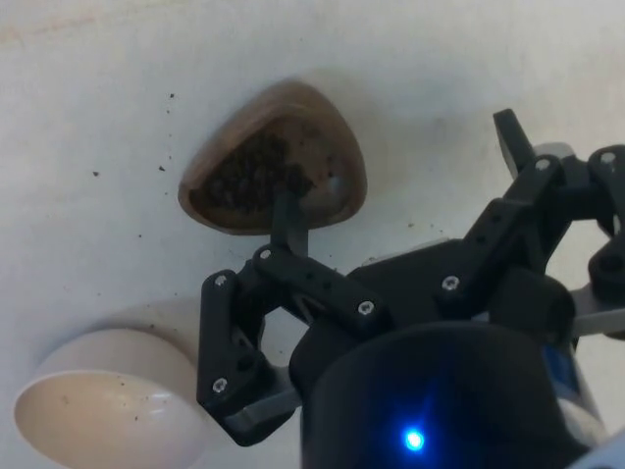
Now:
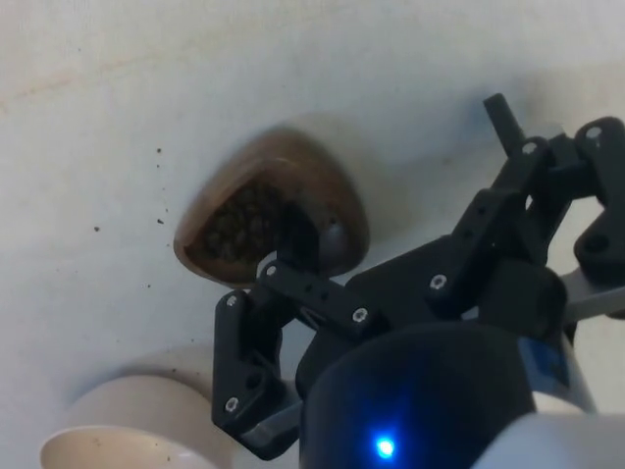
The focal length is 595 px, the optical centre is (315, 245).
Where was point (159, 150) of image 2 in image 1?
[172, 95]
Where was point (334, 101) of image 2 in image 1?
[346, 58]
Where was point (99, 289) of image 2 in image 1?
[88, 238]
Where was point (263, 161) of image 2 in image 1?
[281, 107]
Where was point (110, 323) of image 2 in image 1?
[93, 274]
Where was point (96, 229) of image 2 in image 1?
[95, 173]
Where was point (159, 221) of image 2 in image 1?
[161, 168]
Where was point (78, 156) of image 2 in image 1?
[89, 97]
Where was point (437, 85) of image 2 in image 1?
[440, 49]
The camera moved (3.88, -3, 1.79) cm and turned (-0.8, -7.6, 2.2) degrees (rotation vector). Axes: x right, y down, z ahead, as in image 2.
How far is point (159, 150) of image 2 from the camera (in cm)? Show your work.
Same point in image 1: (172, 95)
Lens distortion: small
Without the rotation = (172, 95) rotated by (0.8, 7.6, -2.2) degrees = (247, 94)
Shift in x = 247 - 159 = 88 px
Pixels from centre = 247 - 315 = -68 px
Depth = (focal length * move right - pixels from centre * move ahead) / shift = (595 * 3.88 - (-68) * 1.79) / 88 = (2308.6 - (-121.72)) / 88 = 2430.32 / 88 = 27.6 cm
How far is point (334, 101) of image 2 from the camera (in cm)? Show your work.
Same point in image 1: (346, 58)
Lens distortion: small
Without the rotation = (346, 58) rotated by (0.8, 7.6, -2.2) degrees = (419, 43)
Shift in x = 419 - 334 = 85 px
Pixels from centre = 419 - 315 = 104 px
Depth = (focal length * move right - pixels from centre * move ahead) / shift = (595 * 3.88 - 104 * 1.79) / 85 = (2308.6 - 186.16) / 85 = 2122.44 / 85 = 25.0 cm
